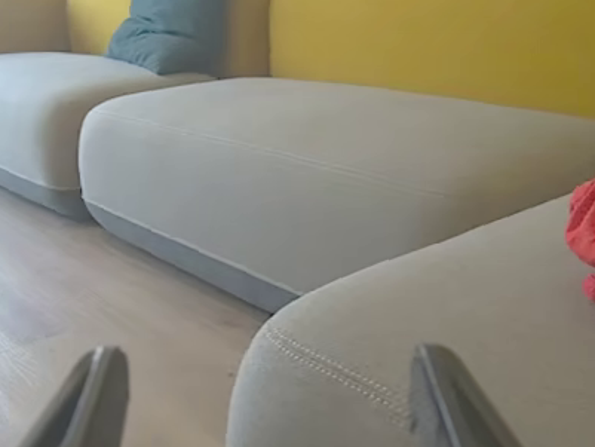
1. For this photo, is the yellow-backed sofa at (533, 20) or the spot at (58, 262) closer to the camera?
The yellow-backed sofa at (533, 20).
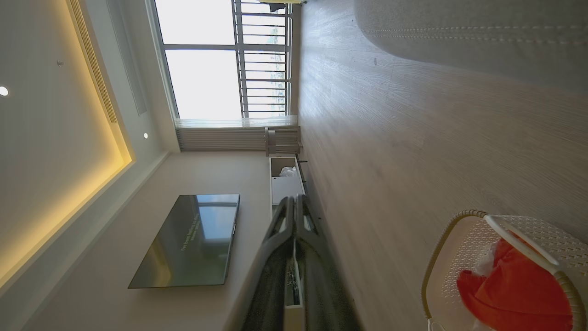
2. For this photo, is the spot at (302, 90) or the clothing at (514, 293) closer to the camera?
The clothing at (514, 293).
